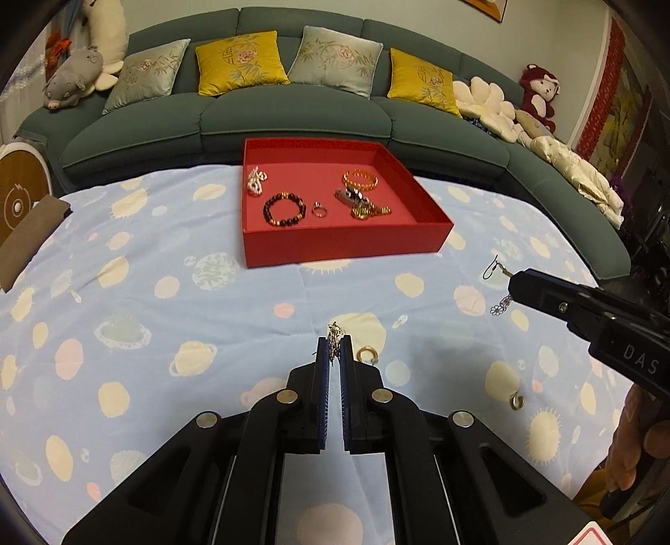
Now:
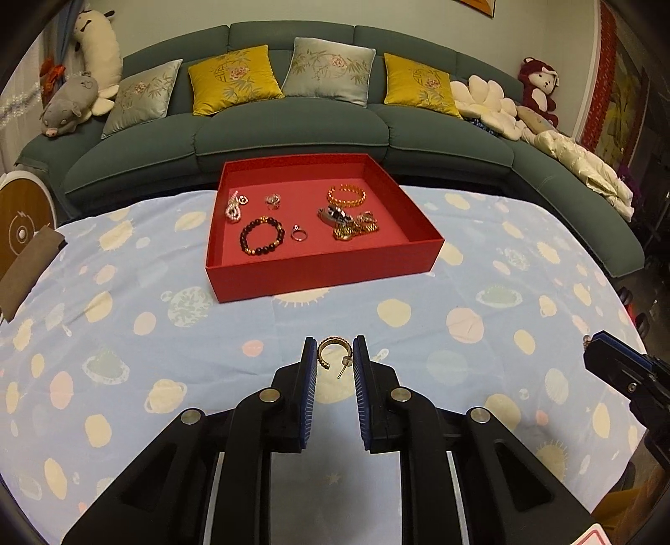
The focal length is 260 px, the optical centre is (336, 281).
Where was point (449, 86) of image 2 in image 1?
[451, 85]
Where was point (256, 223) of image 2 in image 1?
[278, 198]
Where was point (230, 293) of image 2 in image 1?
[260, 258]
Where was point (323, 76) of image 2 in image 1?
[330, 66]
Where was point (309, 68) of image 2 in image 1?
[316, 56]
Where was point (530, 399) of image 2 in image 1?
[527, 369]
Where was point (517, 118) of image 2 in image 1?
[515, 121]
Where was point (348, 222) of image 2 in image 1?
[364, 204]
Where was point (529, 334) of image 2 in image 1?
[524, 314]
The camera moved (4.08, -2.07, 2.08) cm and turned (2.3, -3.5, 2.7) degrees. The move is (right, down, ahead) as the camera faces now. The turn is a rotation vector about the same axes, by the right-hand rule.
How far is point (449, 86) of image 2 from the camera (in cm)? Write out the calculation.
In image 1: (451, 85)
Lens distortion: too large to triangulate
Depth by eye ≈ 105.6 cm
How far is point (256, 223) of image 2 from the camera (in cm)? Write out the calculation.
In image 1: (278, 198)
Lens distortion: small
Corrected for the turn = (278, 198) rotated by (-2.3, 3.5, -2.7) degrees = (292, 213)
Shift in x = 292 − 256 = 36 px
Pixels from centre = 292 − 336 = -44 px
Depth = (focal length × move right − pixels from centre × move ahead) ÷ shift = (260 × 4.08 − (-44) × 2.08) ÷ 36 = (1060.8 − (-91.52)) ÷ 36 = 1152.32 ÷ 36 = 32.0 cm
